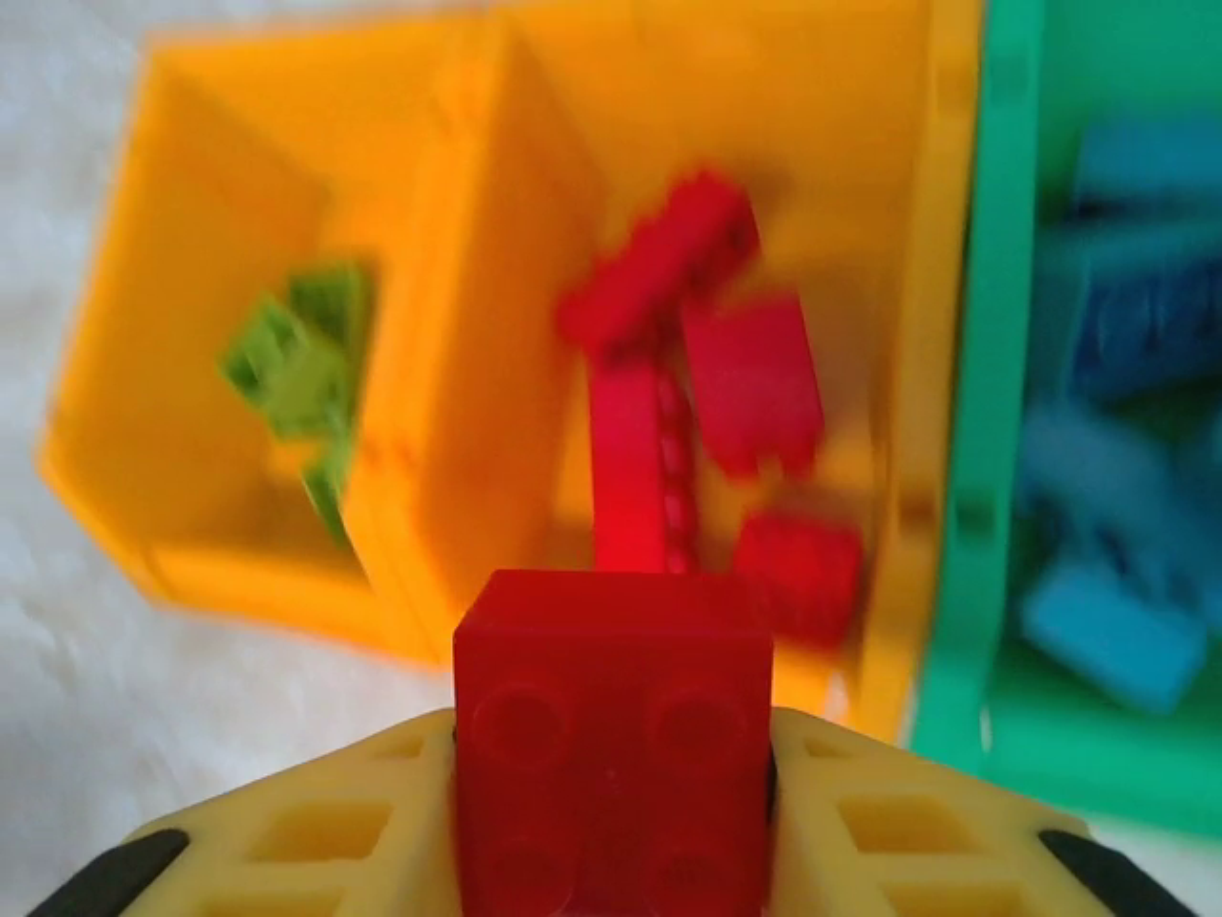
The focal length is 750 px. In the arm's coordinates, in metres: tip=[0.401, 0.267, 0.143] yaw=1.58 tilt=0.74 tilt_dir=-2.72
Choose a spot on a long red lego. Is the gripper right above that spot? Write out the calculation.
Long red lego: pixel (613, 759)
Where the gripper would land: (616, 750)
Offset right in the picture ≈ 0.005 m
Offset up in the picture ≈ 0.001 m
Picture right, in the arm's axes = (cos(yaw), sin(yaw)) = (cos(1.58), sin(1.58)) = (-0.009, 1.000)
Picture up, in the arm's axes = (-sin(yaw), cos(yaw)) = (-1.000, -0.009)
Move = offset right · picture right + offset up · picture up = 0.005 · (-0.009, 1.000) + 0.001 · (-1.000, -0.009) = (-0.001, 0.005) m
Goal = tip + move = (0.401, 0.267) + (-0.001, 0.005) = (0.400, 0.272) m
Distance to move = √((-0.001)² + 0.005²) = 0.005 m
Lined up (within 0.02 m)? 0.005 < 0.02, so yes
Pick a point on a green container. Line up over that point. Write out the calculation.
Green container: pixel (1003, 715)
Where the gripper would land: (616, 750)
Offset right in the picture ≈ 0.055 m
Offset up in the picture ≈ -0.004 m
Picture right, in the arm's axes = (cos(yaw), sin(yaw)) = (cos(1.58), sin(1.58)) = (-0.009, 1.000)
Picture up, in the arm's axes = (-sin(yaw), cos(yaw)) = (-1.000, -0.009)
Move = offset right · picture right + offset up · picture up = 0.055 · (-0.009, 1.000) + (-0.004) · (-1.000, -0.009) = (0.004, 0.055) m
Goal = tip + move = (0.401, 0.267) + (0.004, 0.055) = (0.405, 0.322) m
Distance to move = √(0.004² + 0.055²) = 0.055 m
Lined up before the move (within 0.02 m)? 0.055 ≥ 0.02, so no
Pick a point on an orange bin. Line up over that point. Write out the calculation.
Orange bin: pixel (472, 151)
Where the gripper would land: (616, 750)
Offset right in the picture ≈ -0.056 m
Offset up in the picture ≈ 0.132 m
Picture right, in the arm's axes = (cos(yaw), sin(yaw)) = (cos(1.58), sin(1.58)) = (-0.009, 1.000)
Picture up, in the arm's axes = (-sin(yaw), cos(yaw)) = (-1.000, -0.009)
Move = offset right · picture right + offset up · picture up = -0.056 · (-0.009, 1.000) + 0.132 · (-1.000, -0.009) = (-0.131, -0.057) m
Goal = tip + move = (0.401, 0.267) + (-0.131, -0.057) = (0.270, 0.210) m
Distance to move = √((-0.131)² + (-0.057)²) = 0.143 m
Lined up before the move (within 0.02 m)? 0.143 ≥ 0.02, so no
